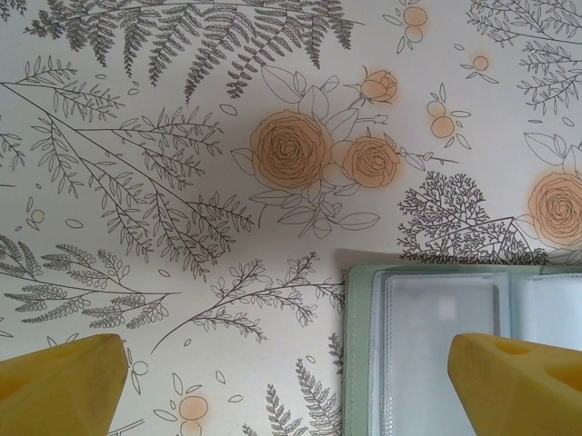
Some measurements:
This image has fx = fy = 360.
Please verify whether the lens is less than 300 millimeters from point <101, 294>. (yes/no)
Yes

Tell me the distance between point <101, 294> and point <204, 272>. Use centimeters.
Best guess: 4.8 centimeters.

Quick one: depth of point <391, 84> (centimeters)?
Maybe 18.2 centimeters.

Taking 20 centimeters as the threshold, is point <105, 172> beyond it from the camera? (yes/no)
No

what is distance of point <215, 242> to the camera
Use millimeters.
That's 168 millimeters.

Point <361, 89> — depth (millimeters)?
The camera is 181 millimeters from point <361, 89>.

